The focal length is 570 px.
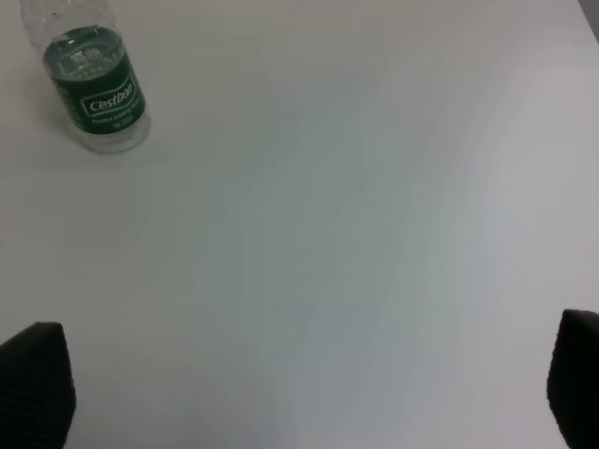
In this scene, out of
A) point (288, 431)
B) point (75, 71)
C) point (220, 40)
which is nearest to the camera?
point (288, 431)

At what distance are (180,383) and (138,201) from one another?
14.5cm

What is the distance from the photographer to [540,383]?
0.323 m

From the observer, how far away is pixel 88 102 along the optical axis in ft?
1.261

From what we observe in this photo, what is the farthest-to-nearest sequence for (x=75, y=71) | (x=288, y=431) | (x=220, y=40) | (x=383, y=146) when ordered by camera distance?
1. (x=220, y=40)
2. (x=383, y=146)
3. (x=75, y=71)
4. (x=288, y=431)

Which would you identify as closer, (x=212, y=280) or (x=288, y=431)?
(x=288, y=431)

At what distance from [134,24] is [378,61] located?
0.232 meters

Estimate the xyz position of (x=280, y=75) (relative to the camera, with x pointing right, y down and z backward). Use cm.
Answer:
(-1.6, -12.7, -49.2)

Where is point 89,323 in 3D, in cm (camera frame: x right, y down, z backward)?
(-12.9, 6.1, -35.4)

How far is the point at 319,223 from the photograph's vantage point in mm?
396

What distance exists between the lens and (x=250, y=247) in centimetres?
38.5

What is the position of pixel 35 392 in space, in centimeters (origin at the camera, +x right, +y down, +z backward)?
(-4.7, 3.0, -10.3)

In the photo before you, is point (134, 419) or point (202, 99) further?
point (202, 99)

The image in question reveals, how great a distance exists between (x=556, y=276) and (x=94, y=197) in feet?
1.043

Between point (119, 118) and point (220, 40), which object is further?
point (220, 40)

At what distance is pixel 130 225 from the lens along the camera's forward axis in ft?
1.310

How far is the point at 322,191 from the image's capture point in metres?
0.413

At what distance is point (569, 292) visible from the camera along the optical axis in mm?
357

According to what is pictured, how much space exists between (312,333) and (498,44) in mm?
321

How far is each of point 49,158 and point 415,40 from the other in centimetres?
32.4

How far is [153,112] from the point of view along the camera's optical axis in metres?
0.469

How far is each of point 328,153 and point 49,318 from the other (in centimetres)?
22.3

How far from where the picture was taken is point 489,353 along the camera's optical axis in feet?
1.097
